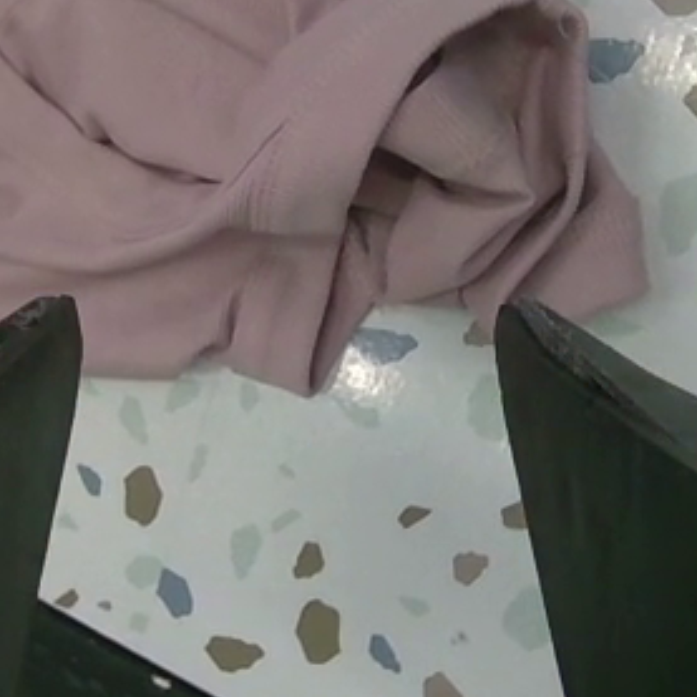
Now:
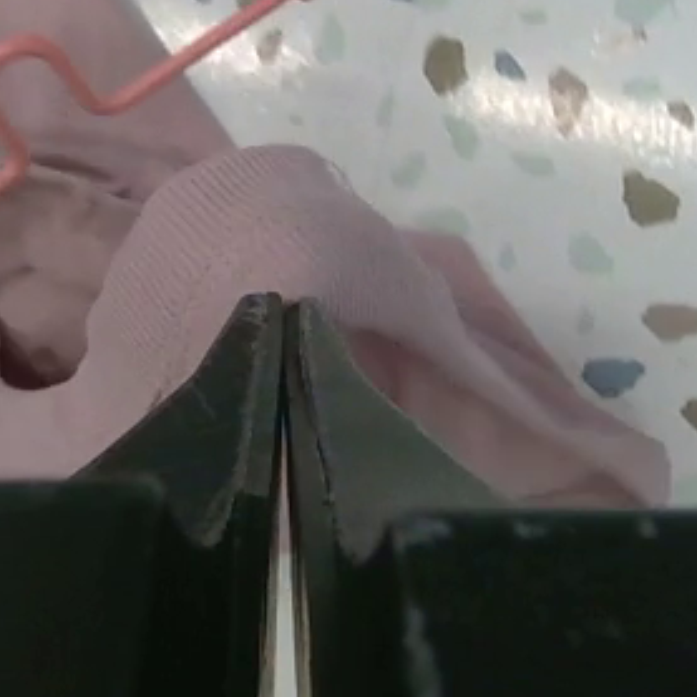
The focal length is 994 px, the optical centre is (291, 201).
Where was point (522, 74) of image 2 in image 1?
out of view
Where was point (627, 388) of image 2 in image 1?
[622, 72]
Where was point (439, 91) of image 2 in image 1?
out of view
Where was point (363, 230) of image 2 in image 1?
moved
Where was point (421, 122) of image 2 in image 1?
out of view
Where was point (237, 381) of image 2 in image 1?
on the gripper
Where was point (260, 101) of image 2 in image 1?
out of view
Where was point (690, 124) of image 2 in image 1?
out of view
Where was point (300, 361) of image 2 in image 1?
on the gripper
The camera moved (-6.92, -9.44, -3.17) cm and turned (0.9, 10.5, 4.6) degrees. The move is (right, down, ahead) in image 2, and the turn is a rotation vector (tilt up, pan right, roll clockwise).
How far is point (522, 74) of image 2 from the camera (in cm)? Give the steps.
Same point in image 1: out of view, so can't triangulate
Depth by eye ≈ 32.0 cm
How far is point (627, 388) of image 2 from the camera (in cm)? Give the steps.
Same point in image 1: (622, 72)
Lens distortion: small
With the camera's turn undone = (622, 72) rotated by (-0.9, -10.5, -4.6) degrees = (419, 75)
Shift in y = 75 − 388 = -313 px
Pixels from centre = 75 − 201 = -126 px
Depth = (focal length × move down − pixels from centre × move ahead) / shift = (994 × (-9.44) − (-126) × (-3.17)) / (-313) = (-9383.36 − 399.42) / (-313) = -9782.78 / (-313) = 31.3 cm
